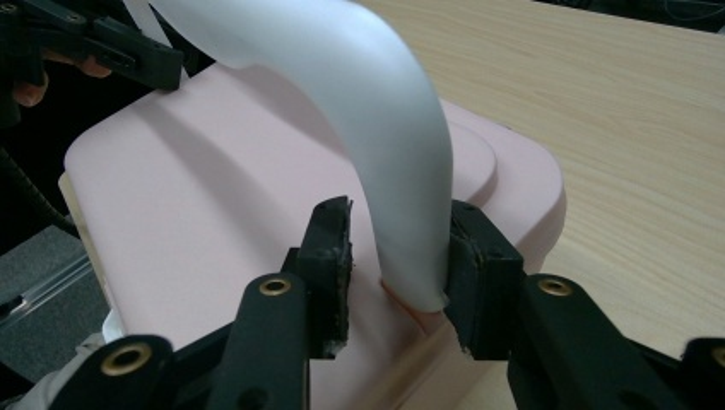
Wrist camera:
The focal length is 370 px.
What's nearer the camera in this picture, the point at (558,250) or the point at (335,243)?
point at (335,243)
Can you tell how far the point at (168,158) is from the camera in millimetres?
172
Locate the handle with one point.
(385,110)
